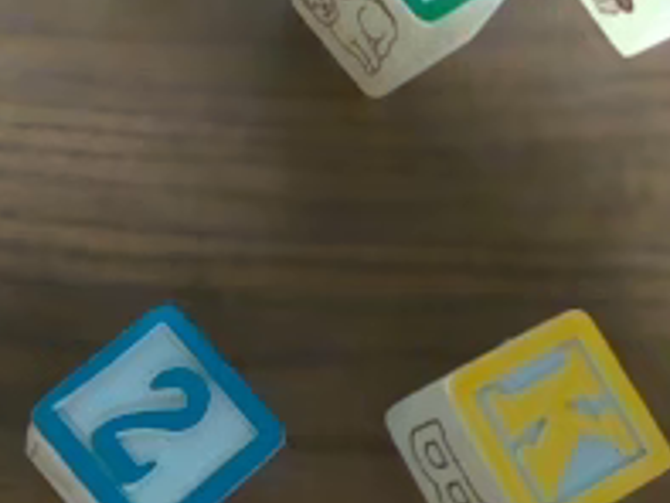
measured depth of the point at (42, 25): 21.7 cm
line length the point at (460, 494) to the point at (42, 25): 12.0 cm
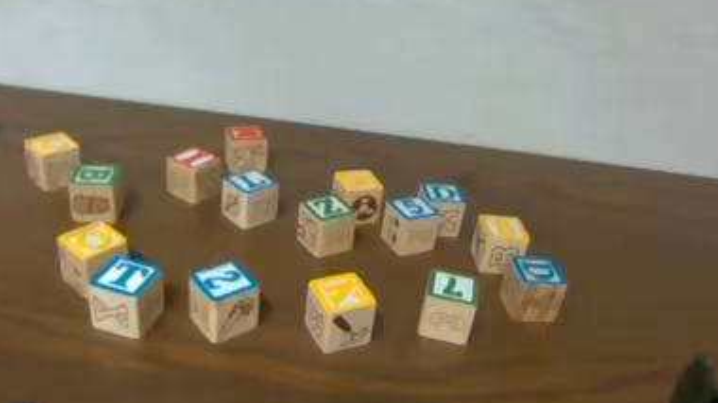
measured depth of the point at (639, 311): 41.4 cm
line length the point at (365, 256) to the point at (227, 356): 13.3 cm
